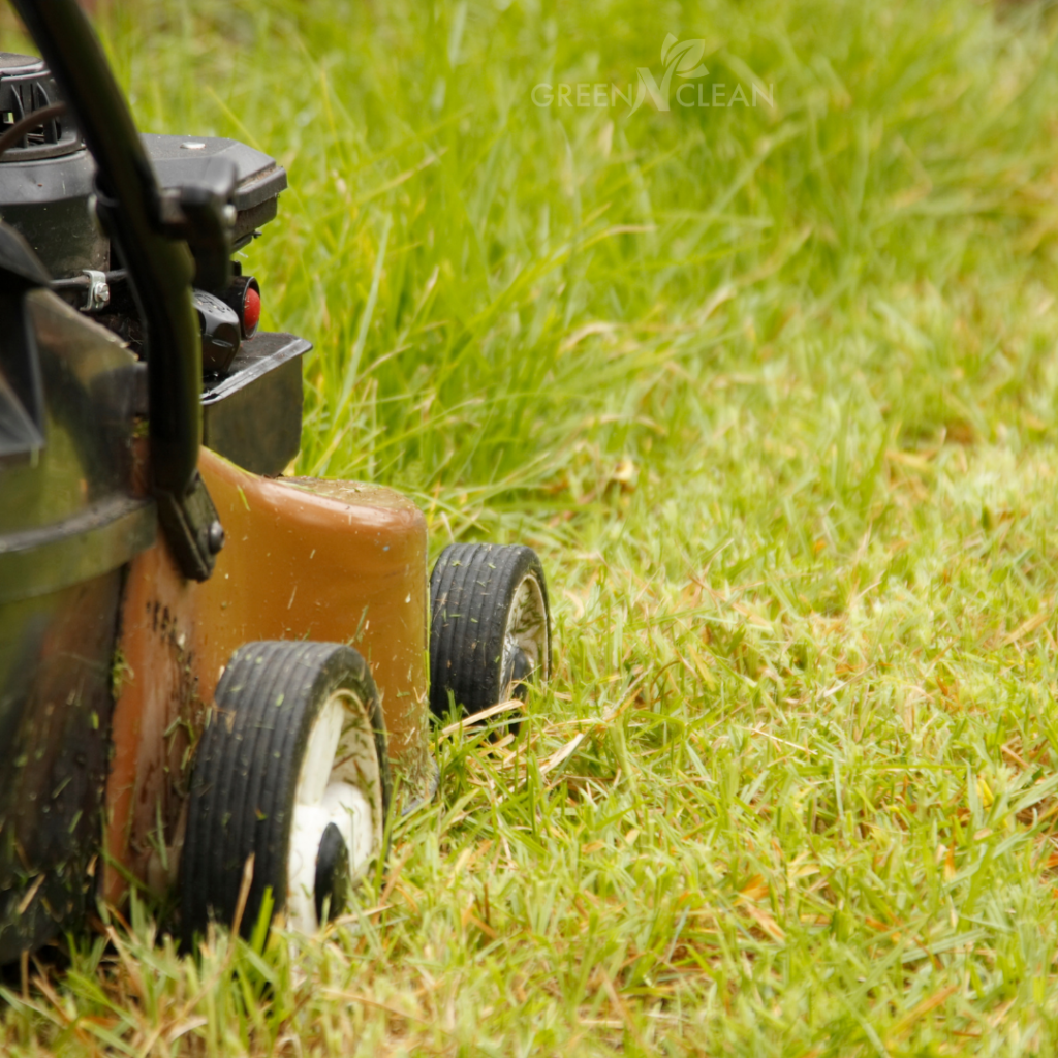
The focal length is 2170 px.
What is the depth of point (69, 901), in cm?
122.2
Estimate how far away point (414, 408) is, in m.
1.926
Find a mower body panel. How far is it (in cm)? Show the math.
Position in the image: (248, 601)
Edges: (104, 890), (397, 493)
Span in the image = sqrt((397 - 104)**2 + (890 - 493)**2) = 493 px
Physical span ~ 30.0 cm
Distance = focal length * physical span / span in the image = 2170 * 30.0 / 493 = 132.0 cm
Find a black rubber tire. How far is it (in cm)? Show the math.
Position in the image: (260, 773)
Edges: (188, 941), (313, 644)
Span in the image = sqrt((313 - 188)**2 + (941 - 644)**2) = 322 px
Physical span ~ 18.4 cm
Distance = focal length * physical span / span in the image = 2170 * 18.4 / 322 = 124.0 cm
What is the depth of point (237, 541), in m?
1.302
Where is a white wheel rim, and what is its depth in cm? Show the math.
Position in the image: (334, 802)
Edges: (306, 931), (354, 696)
Span in the image = sqrt((354 - 306)**2 + (931 - 696)**2) = 240 px
Physical span ~ 14.5 cm
Distance = focal length * physical span / span in the image = 2170 * 14.5 / 240 = 131.1 cm
